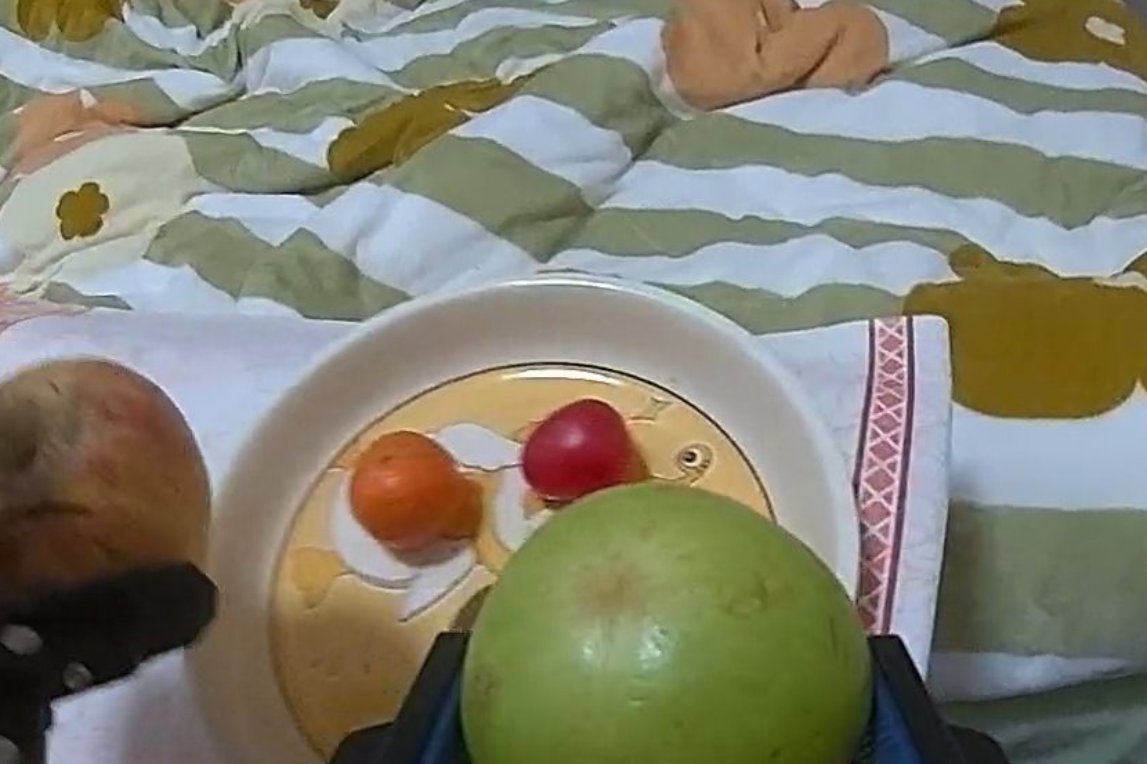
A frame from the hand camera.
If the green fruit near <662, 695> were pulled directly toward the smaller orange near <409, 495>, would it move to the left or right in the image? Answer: Left
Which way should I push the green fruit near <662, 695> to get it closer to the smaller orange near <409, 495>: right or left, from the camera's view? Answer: Left
